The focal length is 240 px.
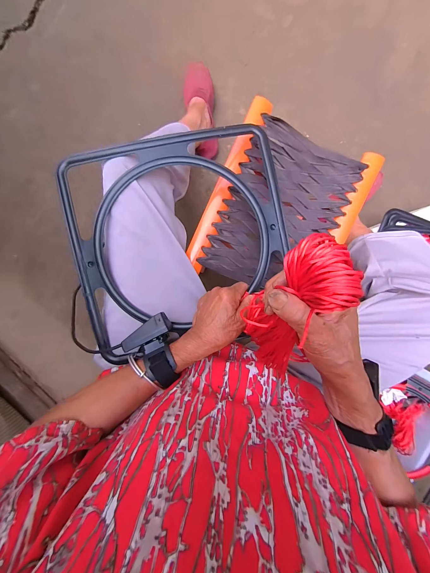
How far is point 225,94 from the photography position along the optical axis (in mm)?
719

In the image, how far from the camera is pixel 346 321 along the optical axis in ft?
0.722

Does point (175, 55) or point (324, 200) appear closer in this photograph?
point (324, 200)

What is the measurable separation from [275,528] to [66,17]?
1188mm

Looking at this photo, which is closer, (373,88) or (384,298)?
(384,298)

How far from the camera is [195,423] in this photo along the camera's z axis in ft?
0.778

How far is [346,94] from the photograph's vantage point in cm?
74.4

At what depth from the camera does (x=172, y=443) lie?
0.211 m

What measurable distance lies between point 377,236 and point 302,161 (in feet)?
0.852

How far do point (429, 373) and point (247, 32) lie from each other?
3.767 feet

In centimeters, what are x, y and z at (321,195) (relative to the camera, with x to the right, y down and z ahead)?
(19.4, -16.5, 43.4)

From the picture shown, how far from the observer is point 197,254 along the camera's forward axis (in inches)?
16.92

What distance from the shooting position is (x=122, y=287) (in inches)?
14.74

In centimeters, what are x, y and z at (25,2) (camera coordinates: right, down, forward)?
(-53.5, -80.5, 67.4)

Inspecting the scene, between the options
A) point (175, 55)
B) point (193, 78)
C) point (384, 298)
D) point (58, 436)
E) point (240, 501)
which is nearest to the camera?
point (240, 501)

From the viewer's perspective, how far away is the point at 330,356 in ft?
0.709

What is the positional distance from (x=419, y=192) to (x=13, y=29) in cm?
130.5

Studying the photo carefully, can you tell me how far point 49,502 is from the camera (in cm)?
19.0

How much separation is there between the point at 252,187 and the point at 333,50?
2.277ft

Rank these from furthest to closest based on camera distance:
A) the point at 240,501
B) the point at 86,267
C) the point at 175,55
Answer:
the point at 175,55 → the point at 86,267 → the point at 240,501

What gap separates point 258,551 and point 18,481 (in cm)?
19.0

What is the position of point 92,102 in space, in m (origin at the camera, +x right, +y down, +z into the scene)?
(-0.382, -0.573, 0.740)

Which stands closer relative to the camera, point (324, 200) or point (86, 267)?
point (86, 267)
